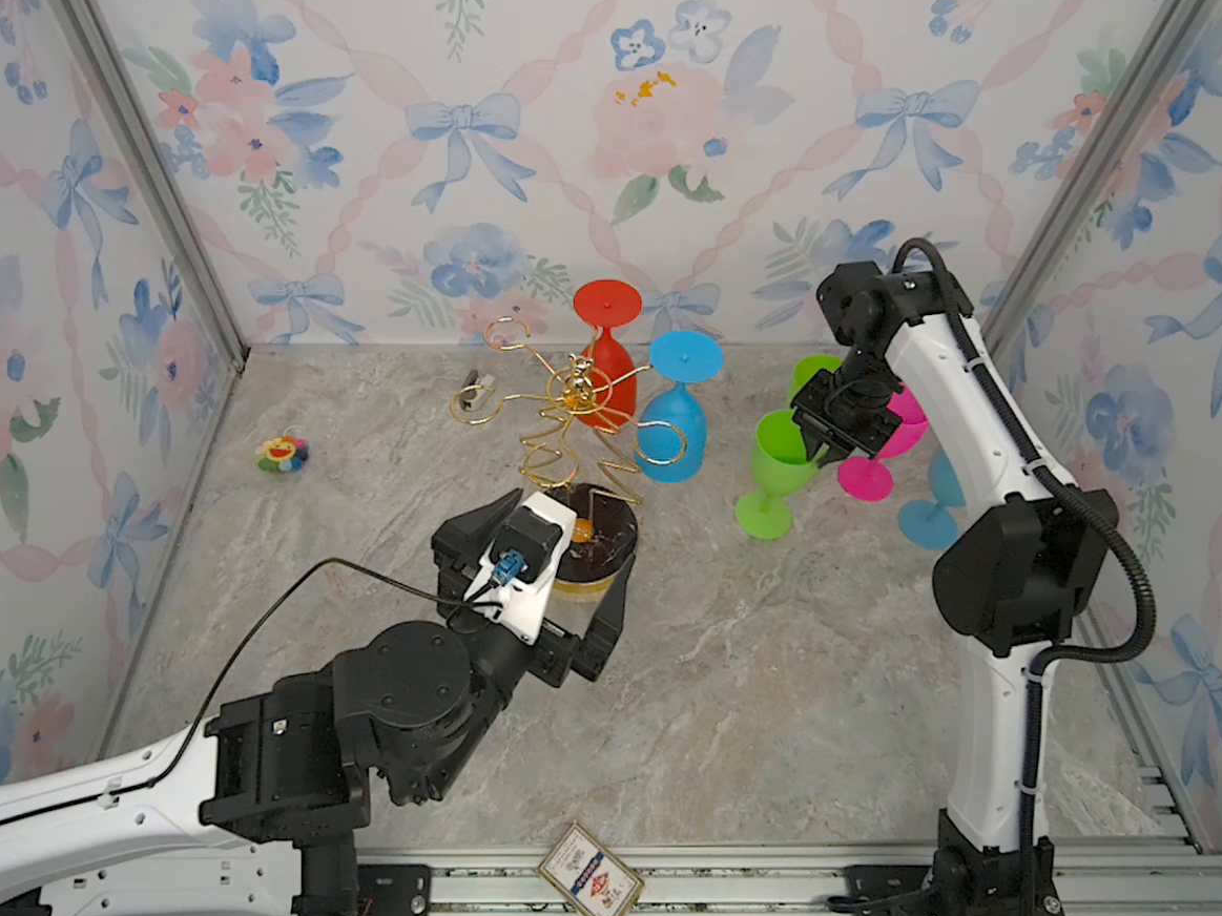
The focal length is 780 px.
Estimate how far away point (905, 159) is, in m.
1.020
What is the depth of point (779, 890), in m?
0.774
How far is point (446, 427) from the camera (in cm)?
114.1
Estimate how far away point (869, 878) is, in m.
0.771
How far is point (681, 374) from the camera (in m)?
0.806
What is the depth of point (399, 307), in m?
1.210
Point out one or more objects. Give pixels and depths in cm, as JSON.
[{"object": "diamond printed card", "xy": [578, 865], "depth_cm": 76.5}, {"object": "red wine glass", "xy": [604, 305], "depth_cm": 86.0}, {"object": "colourful small toy", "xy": [282, 455], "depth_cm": 108.9}]
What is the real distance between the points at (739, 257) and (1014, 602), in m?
0.675
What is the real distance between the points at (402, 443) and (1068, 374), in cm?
92.9
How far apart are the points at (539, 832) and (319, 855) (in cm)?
23.2
